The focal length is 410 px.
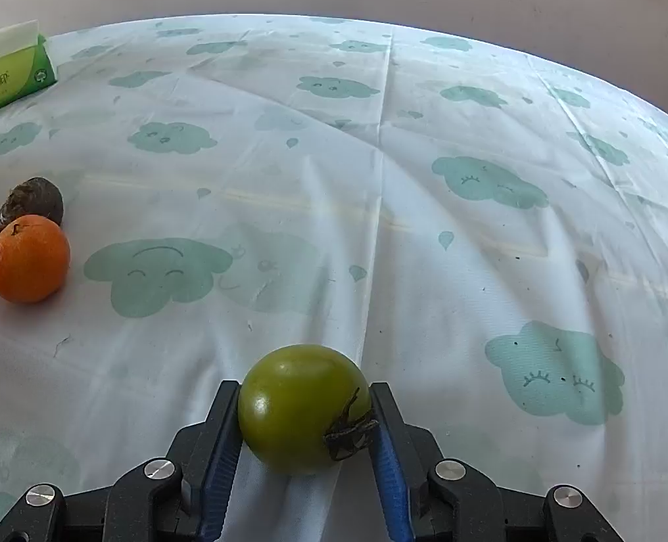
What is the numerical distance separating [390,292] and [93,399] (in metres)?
0.121

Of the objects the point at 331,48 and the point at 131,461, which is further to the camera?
the point at 331,48

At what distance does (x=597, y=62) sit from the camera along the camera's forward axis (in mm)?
591

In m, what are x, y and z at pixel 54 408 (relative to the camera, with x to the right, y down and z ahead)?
(-0.101, 0.049, 0.115)

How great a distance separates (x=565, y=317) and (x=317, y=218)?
122 millimetres

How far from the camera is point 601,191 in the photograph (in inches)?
9.22

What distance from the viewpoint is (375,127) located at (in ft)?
0.836

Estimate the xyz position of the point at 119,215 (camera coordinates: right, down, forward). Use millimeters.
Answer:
(-109, -30, 186)

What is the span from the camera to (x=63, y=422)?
0.112 meters

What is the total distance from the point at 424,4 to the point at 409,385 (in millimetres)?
727

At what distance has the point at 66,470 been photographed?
0.331ft

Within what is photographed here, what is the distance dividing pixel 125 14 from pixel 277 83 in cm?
71.1

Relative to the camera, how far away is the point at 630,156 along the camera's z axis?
0.944ft

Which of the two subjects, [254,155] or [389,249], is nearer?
[389,249]

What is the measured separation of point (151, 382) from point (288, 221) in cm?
9.5

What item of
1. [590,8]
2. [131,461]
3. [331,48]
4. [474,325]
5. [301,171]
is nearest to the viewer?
[131,461]

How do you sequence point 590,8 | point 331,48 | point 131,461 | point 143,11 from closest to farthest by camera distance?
point 131,461
point 331,48
point 590,8
point 143,11

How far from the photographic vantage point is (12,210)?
15.5 centimetres

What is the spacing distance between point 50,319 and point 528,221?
0.777 ft

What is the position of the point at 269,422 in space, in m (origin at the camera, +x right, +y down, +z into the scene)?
(-0.016, 0.038, 0.096)

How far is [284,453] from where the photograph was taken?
9.6 cm

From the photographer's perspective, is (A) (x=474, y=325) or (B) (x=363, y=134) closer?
(A) (x=474, y=325)

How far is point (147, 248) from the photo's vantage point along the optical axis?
0.171 m
